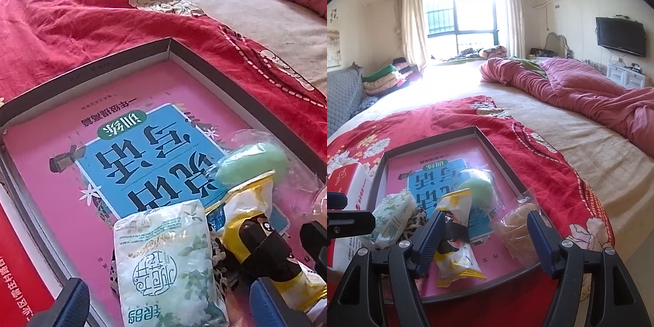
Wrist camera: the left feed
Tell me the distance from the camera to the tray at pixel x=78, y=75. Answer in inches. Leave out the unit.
11.3

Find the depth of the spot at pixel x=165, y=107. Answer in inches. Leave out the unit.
11.7

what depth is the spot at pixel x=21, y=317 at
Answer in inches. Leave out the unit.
4.3

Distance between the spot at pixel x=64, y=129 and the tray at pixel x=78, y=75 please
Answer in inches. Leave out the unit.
2.4

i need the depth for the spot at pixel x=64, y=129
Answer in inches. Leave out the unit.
10.6

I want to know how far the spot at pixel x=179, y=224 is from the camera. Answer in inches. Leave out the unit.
6.4

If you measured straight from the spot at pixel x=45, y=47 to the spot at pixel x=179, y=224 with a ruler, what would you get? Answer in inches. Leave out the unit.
12.5

